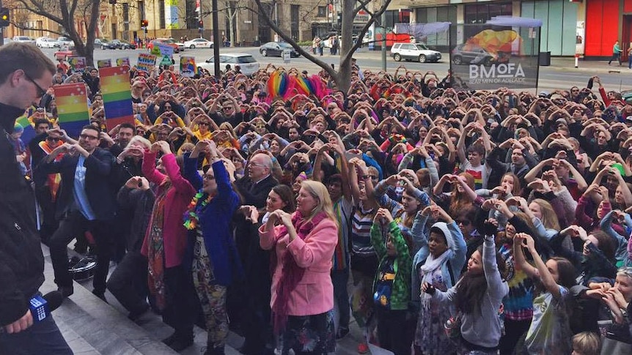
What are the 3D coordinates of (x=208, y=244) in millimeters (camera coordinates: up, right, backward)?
(-516, -831, -5375)

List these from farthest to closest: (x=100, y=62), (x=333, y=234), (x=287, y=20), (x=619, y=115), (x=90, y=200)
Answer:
(x=287, y=20) > (x=100, y=62) > (x=619, y=115) > (x=90, y=200) > (x=333, y=234)

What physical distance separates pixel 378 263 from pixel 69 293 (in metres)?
3.04

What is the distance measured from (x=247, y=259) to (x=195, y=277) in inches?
17.6

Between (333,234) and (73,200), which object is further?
(73,200)

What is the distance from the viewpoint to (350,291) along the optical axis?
22.6 feet

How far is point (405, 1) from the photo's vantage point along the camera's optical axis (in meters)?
55.9

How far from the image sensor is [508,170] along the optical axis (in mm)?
7605

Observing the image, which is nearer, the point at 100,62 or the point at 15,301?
the point at 15,301

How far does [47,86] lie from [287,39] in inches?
536

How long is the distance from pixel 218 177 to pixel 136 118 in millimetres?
6722

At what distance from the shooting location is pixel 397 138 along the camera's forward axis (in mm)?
9102

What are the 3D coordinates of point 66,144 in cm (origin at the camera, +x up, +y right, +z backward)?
(31, -235, -654)

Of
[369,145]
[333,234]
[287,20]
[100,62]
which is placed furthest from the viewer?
[287,20]

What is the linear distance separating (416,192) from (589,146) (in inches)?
165

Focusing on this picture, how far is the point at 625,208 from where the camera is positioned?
19.5ft

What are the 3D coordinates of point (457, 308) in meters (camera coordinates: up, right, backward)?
(-0.90, 0.97, -4.77)

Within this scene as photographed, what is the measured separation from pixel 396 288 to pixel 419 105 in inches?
305

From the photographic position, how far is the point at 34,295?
3.30 m

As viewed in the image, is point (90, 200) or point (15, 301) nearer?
point (15, 301)

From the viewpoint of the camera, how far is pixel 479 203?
6.00 meters

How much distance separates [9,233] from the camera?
3.11m

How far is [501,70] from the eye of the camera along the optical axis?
1488 cm
